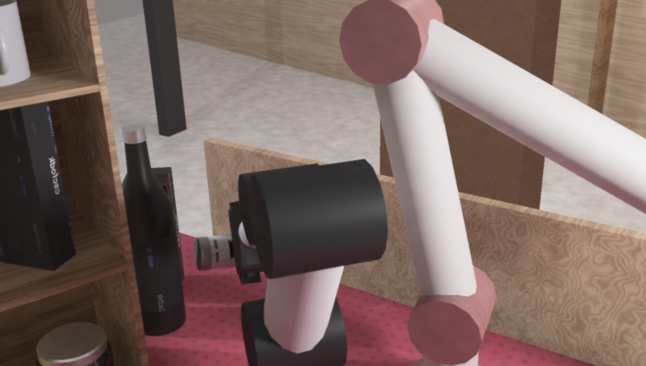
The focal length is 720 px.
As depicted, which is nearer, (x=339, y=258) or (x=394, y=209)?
(x=339, y=258)

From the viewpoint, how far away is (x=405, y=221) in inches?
30.74

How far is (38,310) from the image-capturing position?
0.933m

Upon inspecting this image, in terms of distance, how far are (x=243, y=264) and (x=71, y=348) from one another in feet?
0.786

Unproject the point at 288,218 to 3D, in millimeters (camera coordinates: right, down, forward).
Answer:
(-26, 26, 533)

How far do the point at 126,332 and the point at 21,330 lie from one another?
16.6 centimetres

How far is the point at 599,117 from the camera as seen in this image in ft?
2.312

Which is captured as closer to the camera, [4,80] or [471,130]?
[4,80]

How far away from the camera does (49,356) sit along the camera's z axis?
31.83 inches

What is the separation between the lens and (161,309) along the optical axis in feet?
3.307

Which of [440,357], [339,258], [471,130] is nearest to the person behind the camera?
[339,258]

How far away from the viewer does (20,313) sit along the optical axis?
3.018 feet

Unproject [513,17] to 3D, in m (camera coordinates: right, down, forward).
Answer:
(0.456, -0.396, 1.717)

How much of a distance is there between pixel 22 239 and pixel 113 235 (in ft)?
0.312

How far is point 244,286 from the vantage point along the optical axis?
1139 millimetres

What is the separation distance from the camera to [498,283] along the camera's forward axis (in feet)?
3.599

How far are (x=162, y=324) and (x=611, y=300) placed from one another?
2.078 ft
